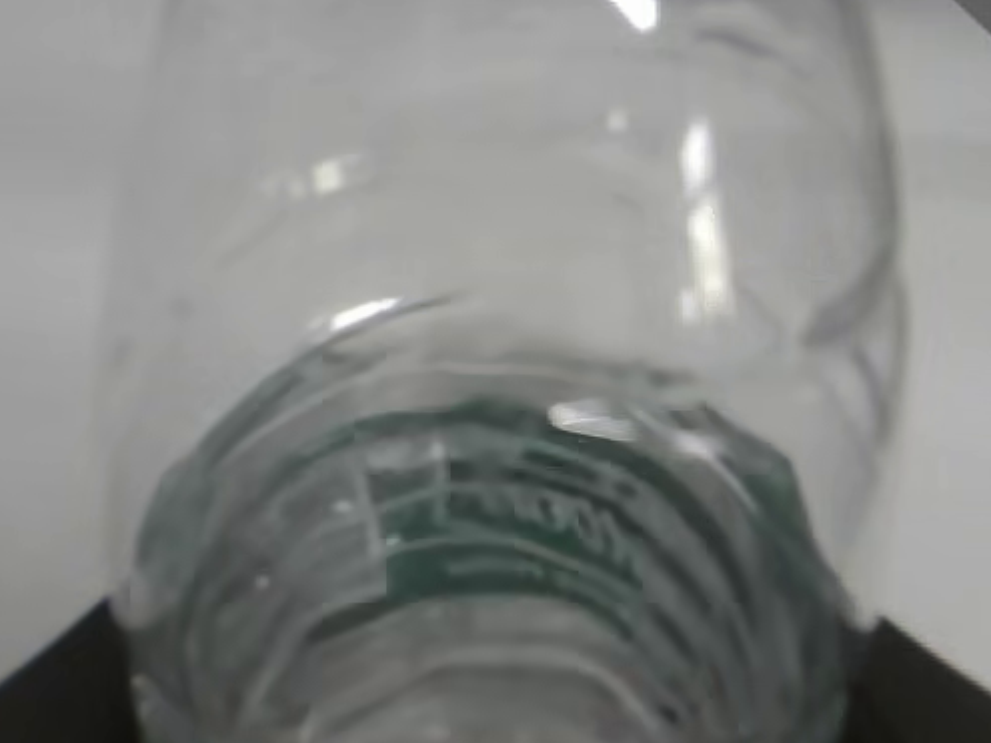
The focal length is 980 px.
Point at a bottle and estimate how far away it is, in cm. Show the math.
Position in the image: (501, 353)
Endpoints: (107, 314), (899, 314)
Size in the image = 899 − 107 = 792 px
Physical size ≈ 23.6 cm
Distance = focal length × physical size / size in the image = 980 × 23.6 / 792 = 29.2 cm
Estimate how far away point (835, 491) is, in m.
0.226
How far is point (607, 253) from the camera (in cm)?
31.8
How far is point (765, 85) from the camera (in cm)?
45.1
